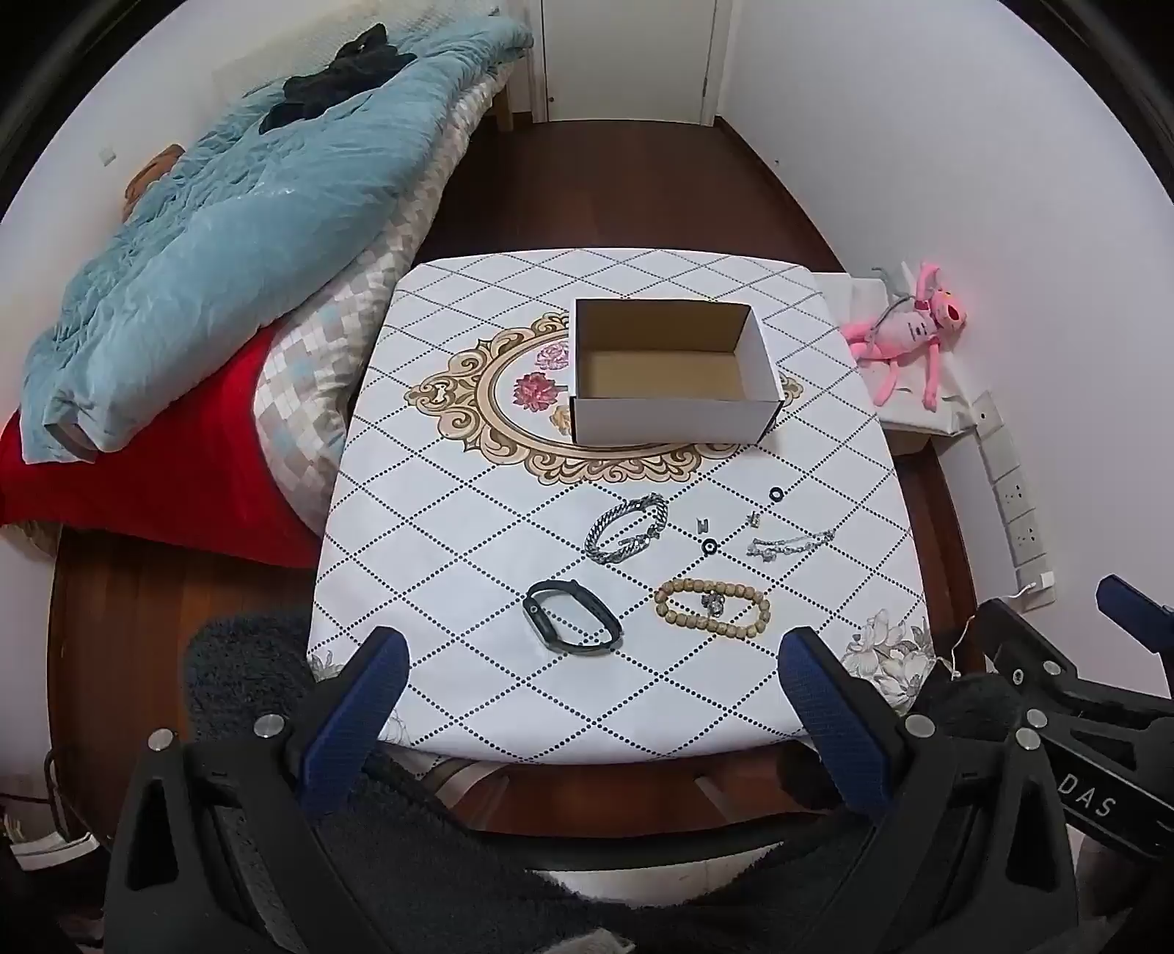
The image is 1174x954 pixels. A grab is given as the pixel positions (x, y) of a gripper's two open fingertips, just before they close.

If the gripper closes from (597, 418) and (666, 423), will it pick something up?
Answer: No

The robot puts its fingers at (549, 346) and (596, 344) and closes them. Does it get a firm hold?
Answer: Yes

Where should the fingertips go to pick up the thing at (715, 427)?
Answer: [[693, 396], [695, 446]]

